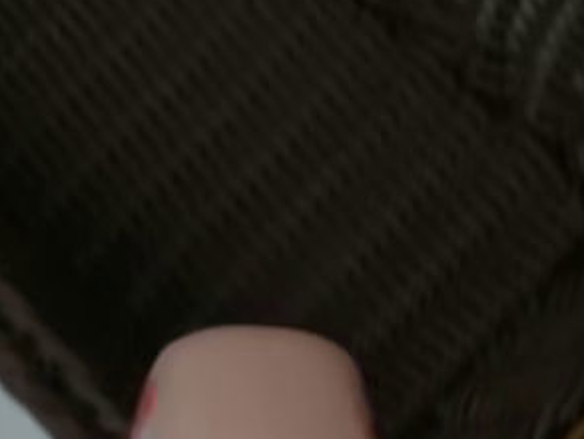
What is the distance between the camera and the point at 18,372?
25.4 centimeters
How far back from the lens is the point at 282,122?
37.0 centimeters
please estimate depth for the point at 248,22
38.3 centimeters
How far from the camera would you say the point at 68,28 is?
38.4 centimeters
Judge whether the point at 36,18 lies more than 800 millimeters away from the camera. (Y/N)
N
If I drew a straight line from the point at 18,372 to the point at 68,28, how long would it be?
16.1 centimeters
